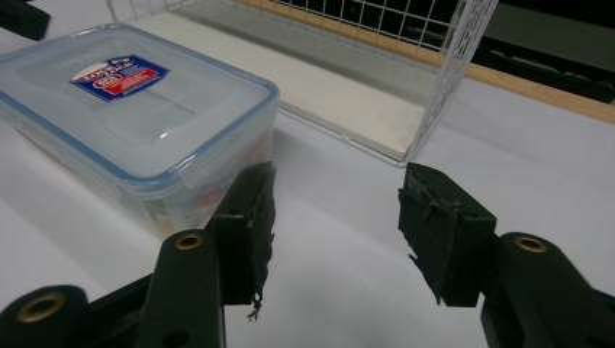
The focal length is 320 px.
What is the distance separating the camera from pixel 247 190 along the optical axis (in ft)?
0.277

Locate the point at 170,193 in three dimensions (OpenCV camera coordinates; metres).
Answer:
(-0.072, 0.011, 0.166)

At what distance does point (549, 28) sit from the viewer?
134.4 cm

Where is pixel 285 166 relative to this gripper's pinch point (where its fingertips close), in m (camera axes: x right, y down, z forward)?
(-0.028, -0.013, 0.157)

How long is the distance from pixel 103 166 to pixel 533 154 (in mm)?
354

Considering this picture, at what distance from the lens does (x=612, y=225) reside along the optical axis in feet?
0.817

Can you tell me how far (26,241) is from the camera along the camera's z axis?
0.207 meters

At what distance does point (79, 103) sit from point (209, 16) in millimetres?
304

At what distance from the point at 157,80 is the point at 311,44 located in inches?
9.31

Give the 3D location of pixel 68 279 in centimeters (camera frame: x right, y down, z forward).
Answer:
(-14.6, 6.5, 19.2)

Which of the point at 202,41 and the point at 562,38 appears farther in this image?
the point at 562,38

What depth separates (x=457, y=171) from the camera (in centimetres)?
27.9

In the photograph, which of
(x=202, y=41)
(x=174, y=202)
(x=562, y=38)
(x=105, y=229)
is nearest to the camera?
(x=174, y=202)

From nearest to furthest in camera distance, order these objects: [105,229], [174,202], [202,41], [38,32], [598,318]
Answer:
1. [598,318]
2. [174,202]
3. [105,229]
4. [38,32]
5. [202,41]

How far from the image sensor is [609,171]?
0.294 meters

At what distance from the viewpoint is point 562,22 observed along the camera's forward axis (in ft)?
4.304

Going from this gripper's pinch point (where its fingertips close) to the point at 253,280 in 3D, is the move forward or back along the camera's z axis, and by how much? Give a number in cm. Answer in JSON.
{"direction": "back", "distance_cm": 3.4}

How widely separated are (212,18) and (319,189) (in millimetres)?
326

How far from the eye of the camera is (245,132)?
20.1cm

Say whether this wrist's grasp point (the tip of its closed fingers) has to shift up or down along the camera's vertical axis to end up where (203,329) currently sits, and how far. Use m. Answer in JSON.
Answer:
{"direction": "down", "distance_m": 0.018}

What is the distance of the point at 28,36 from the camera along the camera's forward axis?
27.1 cm

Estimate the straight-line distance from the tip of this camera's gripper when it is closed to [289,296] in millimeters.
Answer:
108

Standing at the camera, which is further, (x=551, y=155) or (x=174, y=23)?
(x=174, y=23)

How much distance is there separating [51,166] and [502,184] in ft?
1.237

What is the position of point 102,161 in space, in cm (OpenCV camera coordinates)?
(-10.9, -0.6, 16.6)

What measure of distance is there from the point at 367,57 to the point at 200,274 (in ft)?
1.236

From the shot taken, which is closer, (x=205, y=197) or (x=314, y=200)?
(x=205, y=197)
